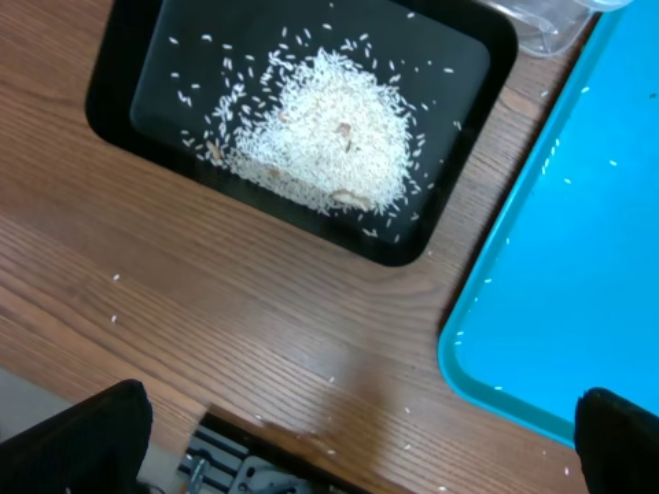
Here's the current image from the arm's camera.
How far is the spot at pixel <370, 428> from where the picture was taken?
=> 39.4 centimetres.
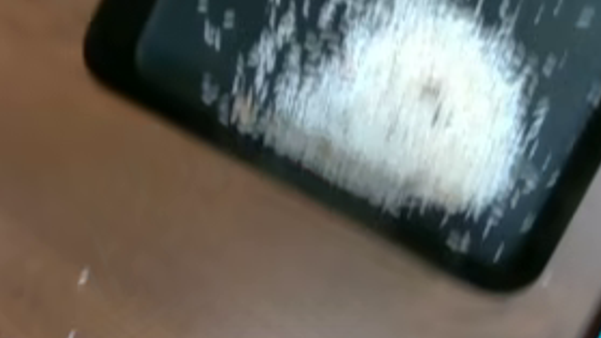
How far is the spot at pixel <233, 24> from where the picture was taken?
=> 40.0 centimetres.
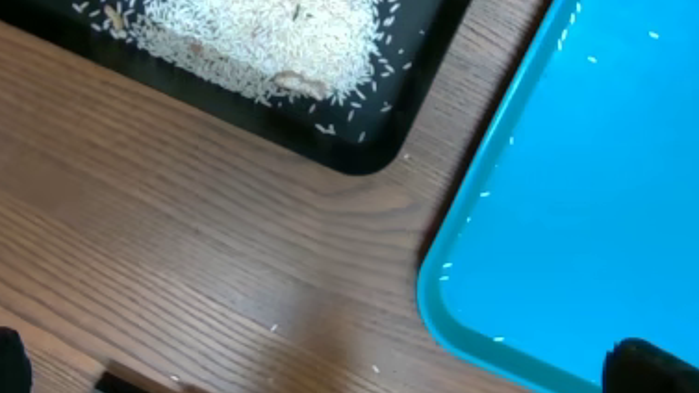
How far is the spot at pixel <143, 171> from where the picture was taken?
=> 36.8 centimetres.
